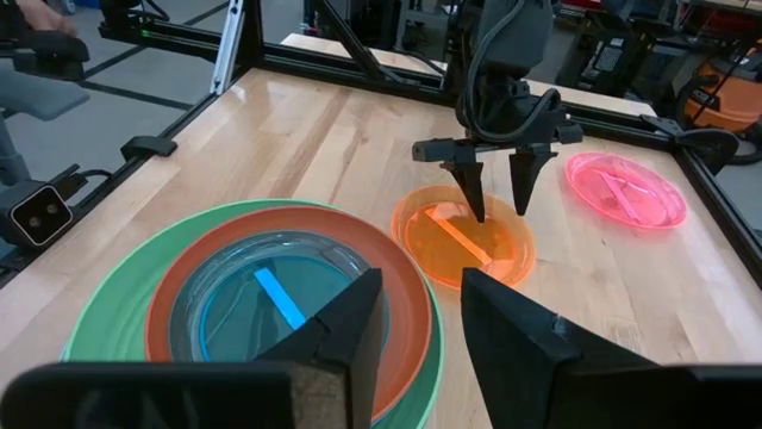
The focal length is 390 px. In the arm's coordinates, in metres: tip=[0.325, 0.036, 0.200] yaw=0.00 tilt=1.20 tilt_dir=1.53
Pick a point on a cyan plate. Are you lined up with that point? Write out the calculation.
Cyan plate: pixel (268, 303)
Where the gripper would land if lowered vertically: below the picture
Error right in the picture ≈ -0.082 m
Error up in the picture ≈ 0.112 m
Picture right, in the arm's axes = (cos(yaw), sin(yaw)) = (cos(0.00), sin(0.00)) = (1.000, 0.000)
Picture up, in the arm's axes = (-sin(yaw), cos(yaw)) = (0.000, 1.000)
Move = error right · picture right + error up · picture up = -0.082 · (1.000, 0.000) + 0.112 · (0.000, 1.000) = (-0.082, 0.112) m
Goal = tip + move = (0.325, 0.036) + (-0.082, 0.112) = (0.243, 0.148) m
Distance to move = √((-0.082)² + 0.112²) = 0.139 m
Lined up (within 0.02 m)? 0.139 ≥ 0.02, so no
